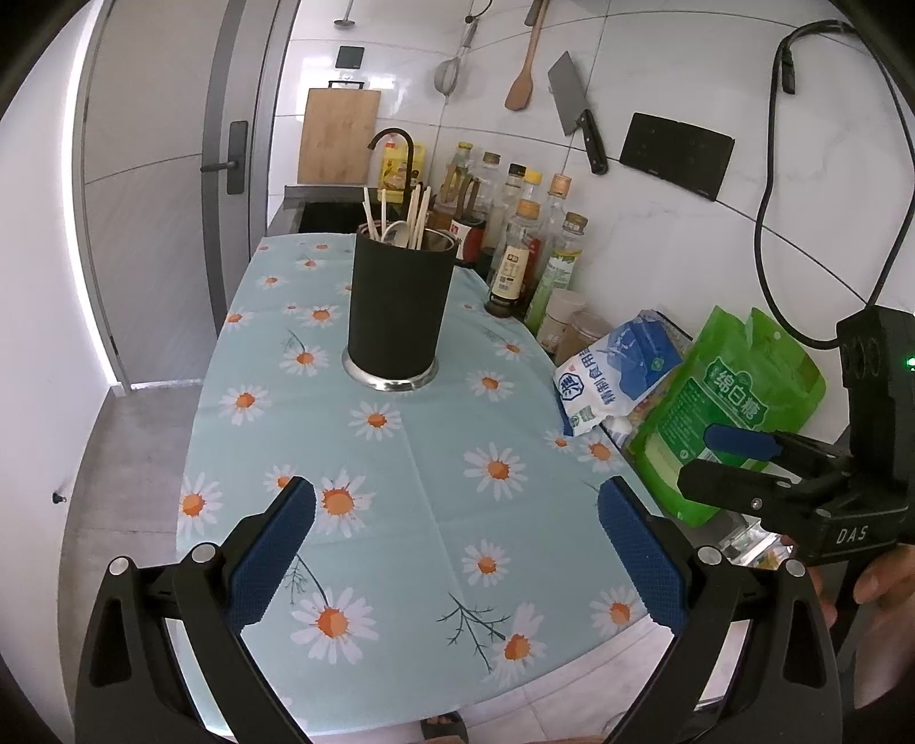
**Question:** Can you estimate how wide the black cylindrical utensil holder at (x=398, y=298) actually is, in cm? Just the number.
**Answer:** 10

**Question:** Pick the nearer of the black cylindrical utensil holder at (x=398, y=298) and the cleaver at (x=567, y=86).
**Answer:** black cylindrical utensil holder

